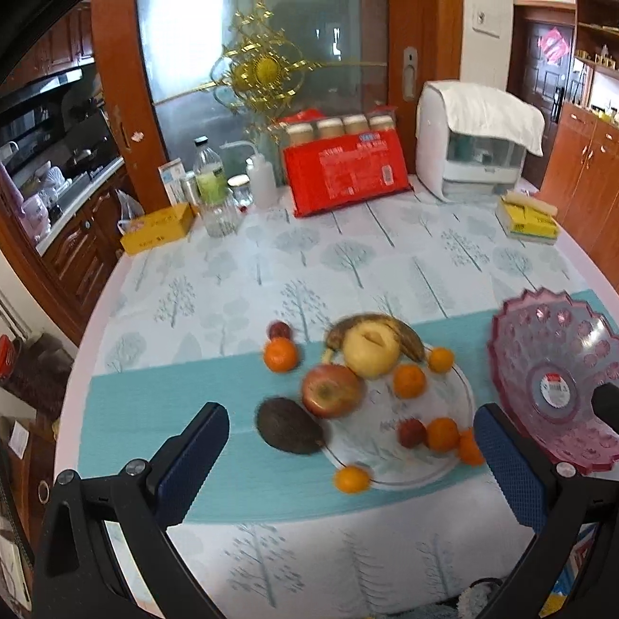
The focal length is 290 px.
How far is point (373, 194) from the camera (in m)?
0.61
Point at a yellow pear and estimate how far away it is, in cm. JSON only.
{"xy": [370, 351], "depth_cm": 32.6}
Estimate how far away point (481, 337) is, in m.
0.40
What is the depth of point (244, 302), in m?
0.45
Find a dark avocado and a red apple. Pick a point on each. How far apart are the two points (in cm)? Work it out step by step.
Dark avocado: at (289, 425), depth ≈ 27.9 cm
Red apple: at (332, 391), depth ≈ 30.2 cm
Difference across the image ≈ 5.3 cm
Depth difference = 30.2 - 27.9 = 2.3 cm
Distance = √(difference across the image² + depth difference²) = √(5.3² + 2.3²) = 5.8 cm
